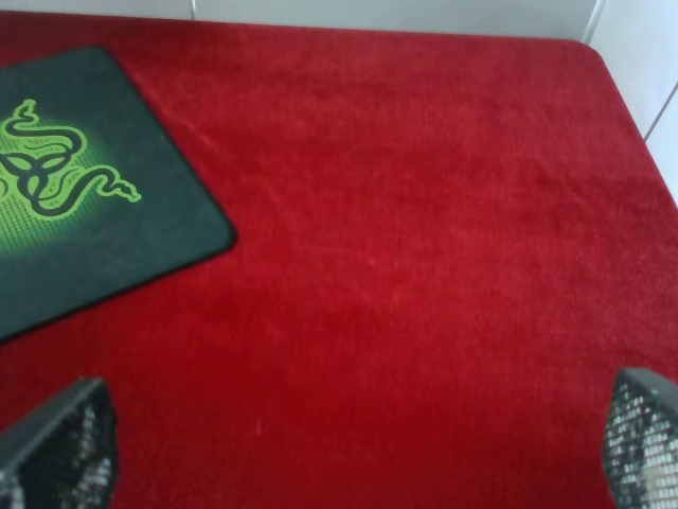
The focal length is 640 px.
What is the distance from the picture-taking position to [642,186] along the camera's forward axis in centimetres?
53.4

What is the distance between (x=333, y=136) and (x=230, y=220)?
12.5 cm

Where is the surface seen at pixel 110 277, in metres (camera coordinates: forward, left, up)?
(0.434, 0.154, -0.015)

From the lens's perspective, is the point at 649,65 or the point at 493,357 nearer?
the point at 493,357

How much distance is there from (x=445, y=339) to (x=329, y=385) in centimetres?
8.4

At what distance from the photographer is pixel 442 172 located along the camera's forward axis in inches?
20.75

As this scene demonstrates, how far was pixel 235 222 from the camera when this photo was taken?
47.7cm

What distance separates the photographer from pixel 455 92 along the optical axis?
59.5 cm

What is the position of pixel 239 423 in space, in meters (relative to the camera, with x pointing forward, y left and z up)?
(0.379, 0.059, -0.099)

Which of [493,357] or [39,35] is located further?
[39,35]

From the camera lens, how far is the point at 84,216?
465 mm

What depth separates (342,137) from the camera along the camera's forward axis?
0.545 m

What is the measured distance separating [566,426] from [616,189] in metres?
0.226

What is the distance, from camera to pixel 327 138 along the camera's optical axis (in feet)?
1.780

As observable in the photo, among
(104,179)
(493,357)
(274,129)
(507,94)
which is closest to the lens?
(493,357)

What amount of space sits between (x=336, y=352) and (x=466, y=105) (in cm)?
28.6

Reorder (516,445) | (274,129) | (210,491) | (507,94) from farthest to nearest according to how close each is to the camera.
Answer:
(507,94), (274,129), (516,445), (210,491)

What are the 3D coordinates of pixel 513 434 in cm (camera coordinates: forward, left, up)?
(38.8, -10.3, -10.7)

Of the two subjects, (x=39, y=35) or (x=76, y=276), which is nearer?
(x=76, y=276)

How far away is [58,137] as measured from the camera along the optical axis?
0.514 metres

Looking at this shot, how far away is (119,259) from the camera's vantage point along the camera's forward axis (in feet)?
1.457

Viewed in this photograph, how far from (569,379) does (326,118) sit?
0.956ft

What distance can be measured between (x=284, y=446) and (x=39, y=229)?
0.768ft
